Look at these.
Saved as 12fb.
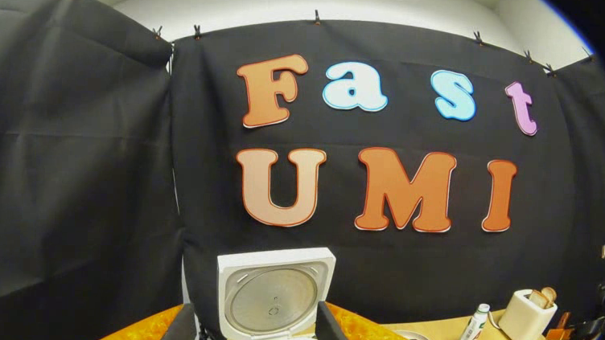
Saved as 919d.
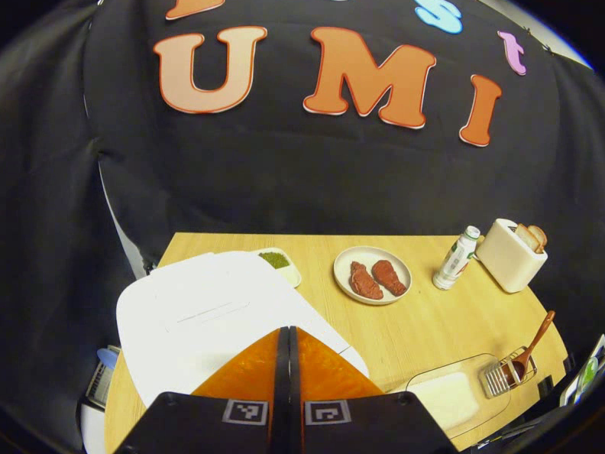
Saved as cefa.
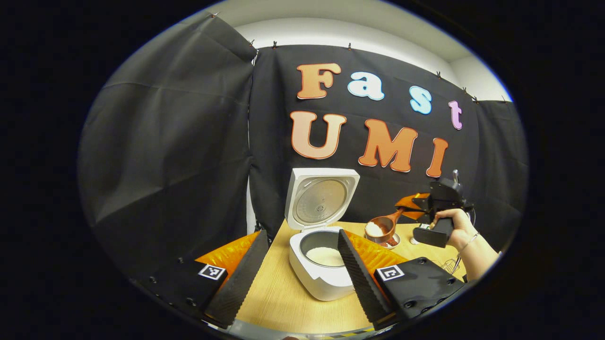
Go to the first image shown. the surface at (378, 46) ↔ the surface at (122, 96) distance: 96.7cm
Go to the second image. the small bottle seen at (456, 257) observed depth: 49.9cm
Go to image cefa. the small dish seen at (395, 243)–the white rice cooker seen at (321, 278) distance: 55.3cm
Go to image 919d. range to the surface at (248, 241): 69.1cm
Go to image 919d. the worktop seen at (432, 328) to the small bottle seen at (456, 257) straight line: 19.6cm
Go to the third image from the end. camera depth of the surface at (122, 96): 68.8cm
